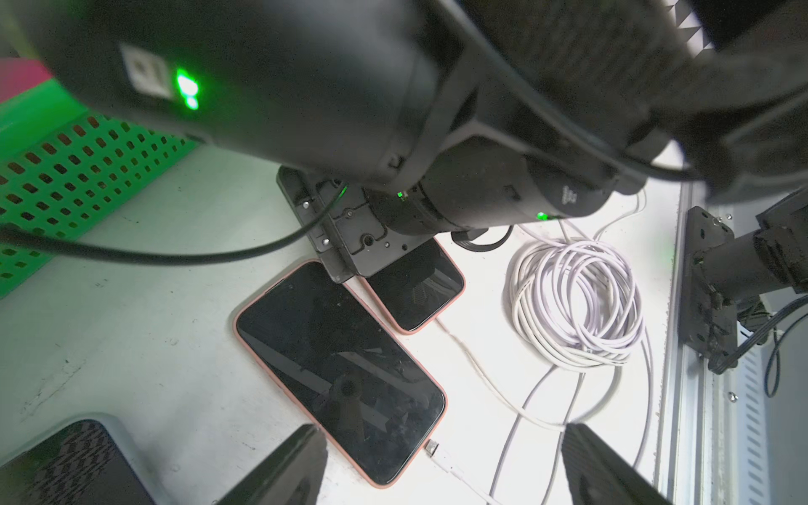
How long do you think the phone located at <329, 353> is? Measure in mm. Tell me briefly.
The longest measurement of the phone located at <329, 353> is around 148 millimetres.
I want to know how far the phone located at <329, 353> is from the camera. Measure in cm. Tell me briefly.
The camera sees the phone located at <329, 353> at a depth of 19.7 centimetres.
